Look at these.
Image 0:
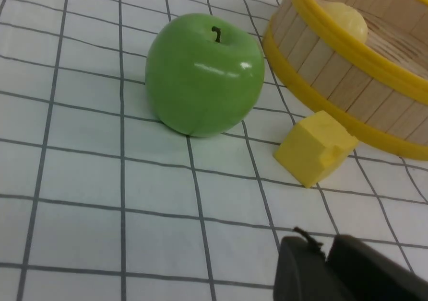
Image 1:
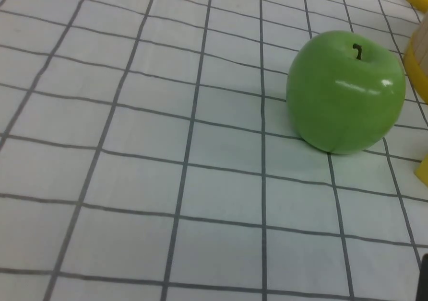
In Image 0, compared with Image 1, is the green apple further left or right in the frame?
left

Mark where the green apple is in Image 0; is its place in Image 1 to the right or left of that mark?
right

